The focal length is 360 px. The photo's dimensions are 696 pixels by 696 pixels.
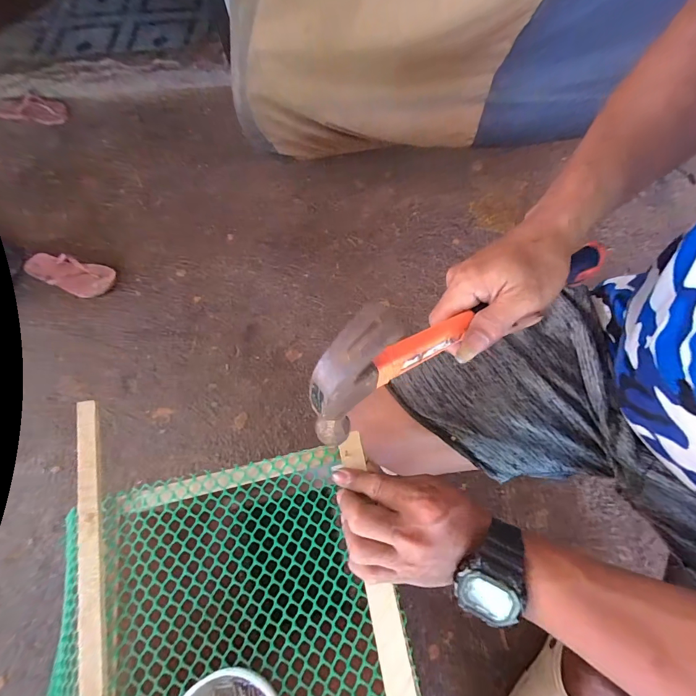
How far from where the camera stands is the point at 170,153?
106.7 centimetres

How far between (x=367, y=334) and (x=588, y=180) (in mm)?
225

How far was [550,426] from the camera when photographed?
1.325 feet

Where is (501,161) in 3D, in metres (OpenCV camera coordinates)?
(0.419, -0.509, 0.985)

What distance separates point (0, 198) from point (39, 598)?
101.1 cm

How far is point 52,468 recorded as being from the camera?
0.715m

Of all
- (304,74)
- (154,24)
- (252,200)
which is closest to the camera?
(304,74)

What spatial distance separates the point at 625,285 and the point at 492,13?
16.68 inches

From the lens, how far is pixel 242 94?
67.1 cm

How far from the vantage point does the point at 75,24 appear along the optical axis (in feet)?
4.090

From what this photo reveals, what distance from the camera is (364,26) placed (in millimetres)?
521

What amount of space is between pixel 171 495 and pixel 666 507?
474 mm

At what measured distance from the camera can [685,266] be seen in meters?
0.292

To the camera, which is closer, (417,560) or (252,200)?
(417,560)

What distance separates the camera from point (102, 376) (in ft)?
2.593

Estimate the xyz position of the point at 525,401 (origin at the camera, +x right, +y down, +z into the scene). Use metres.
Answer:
(0.200, 0.060, 0.406)

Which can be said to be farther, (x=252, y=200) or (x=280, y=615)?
(x=252, y=200)

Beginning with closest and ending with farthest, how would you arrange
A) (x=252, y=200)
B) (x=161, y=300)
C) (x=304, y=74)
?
(x=304, y=74) → (x=161, y=300) → (x=252, y=200)

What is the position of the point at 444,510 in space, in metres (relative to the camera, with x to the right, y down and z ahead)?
(0.076, 0.127, 0.283)

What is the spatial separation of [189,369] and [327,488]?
1.846 feet

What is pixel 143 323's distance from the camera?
0.838 metres

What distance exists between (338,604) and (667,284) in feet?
1.276
